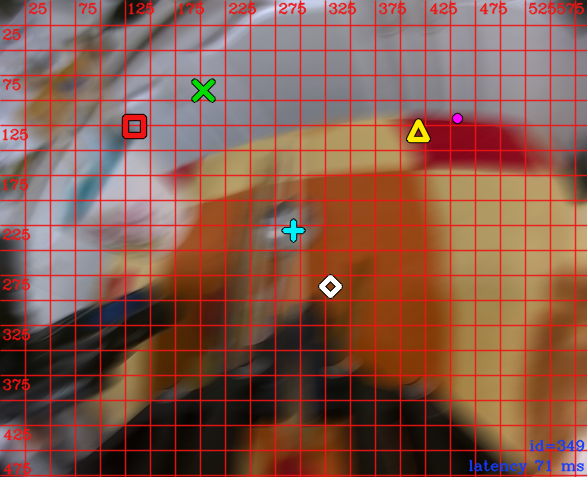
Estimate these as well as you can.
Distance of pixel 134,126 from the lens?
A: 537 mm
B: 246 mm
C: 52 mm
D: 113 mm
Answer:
A
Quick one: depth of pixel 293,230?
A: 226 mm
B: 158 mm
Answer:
B
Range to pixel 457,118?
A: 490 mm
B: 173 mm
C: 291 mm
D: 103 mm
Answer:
B
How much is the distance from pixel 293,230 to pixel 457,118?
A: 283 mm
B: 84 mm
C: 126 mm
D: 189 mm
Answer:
D
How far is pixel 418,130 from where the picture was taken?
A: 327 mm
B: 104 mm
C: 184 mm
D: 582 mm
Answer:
C
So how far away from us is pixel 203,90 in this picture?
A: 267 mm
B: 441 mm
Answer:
B
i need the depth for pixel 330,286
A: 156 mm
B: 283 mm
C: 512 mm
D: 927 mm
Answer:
A
